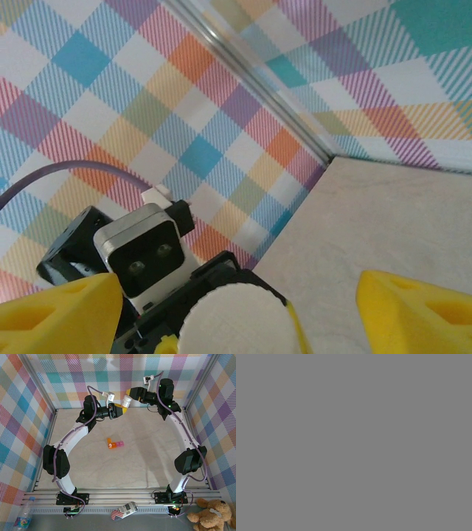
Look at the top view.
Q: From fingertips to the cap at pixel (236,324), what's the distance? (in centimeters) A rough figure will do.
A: 2 centimeters
